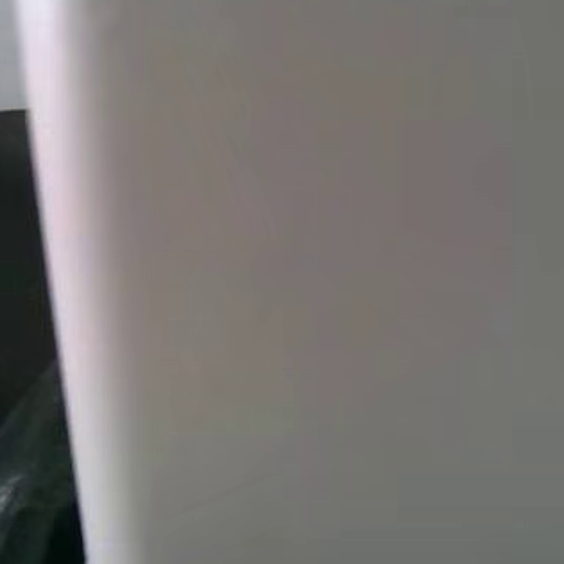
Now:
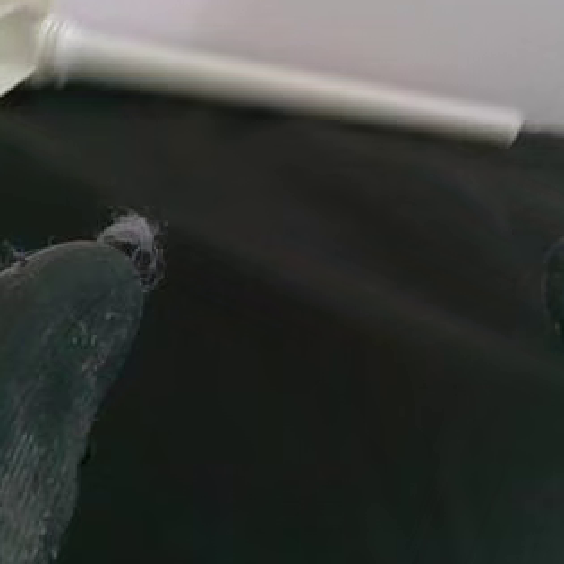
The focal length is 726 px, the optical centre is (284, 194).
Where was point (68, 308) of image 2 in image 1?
on the gripper
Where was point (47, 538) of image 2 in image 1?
on the gripper
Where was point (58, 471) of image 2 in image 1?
on the gripper
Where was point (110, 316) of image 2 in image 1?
on the gripper
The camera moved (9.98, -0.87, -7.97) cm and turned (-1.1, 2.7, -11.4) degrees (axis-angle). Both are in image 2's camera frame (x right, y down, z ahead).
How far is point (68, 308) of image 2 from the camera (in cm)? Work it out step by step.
Match in image 1: it moves with the camera, so can't triangulate
Depth by eye ~ 7.9 cm
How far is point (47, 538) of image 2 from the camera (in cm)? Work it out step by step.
Match in image 1: it moves with the camera, so can't triangulate
Depth by eye ~ 6.8 cm
